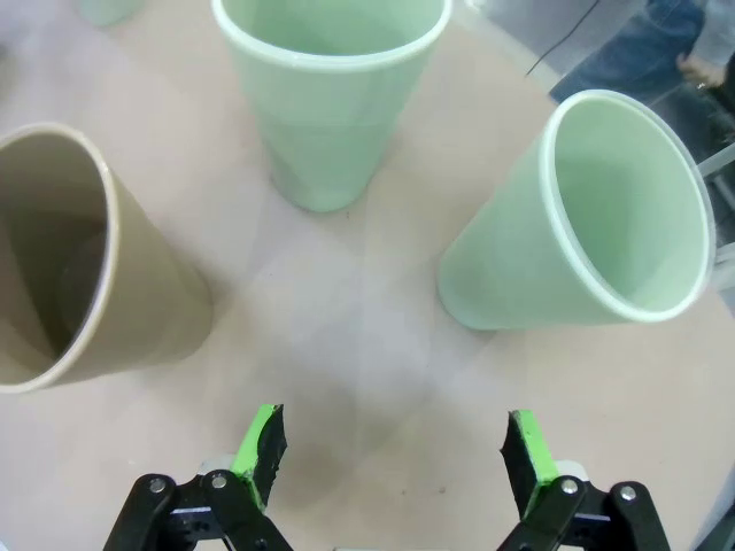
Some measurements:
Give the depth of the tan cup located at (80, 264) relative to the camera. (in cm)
about 24 cm

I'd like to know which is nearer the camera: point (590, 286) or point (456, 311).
point (590, 286)

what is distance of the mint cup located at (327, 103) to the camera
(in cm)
about 13 cm

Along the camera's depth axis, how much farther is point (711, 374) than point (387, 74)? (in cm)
about 17 cm

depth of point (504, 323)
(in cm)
about 21 cm

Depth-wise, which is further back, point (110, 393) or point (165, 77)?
point (165, 77)

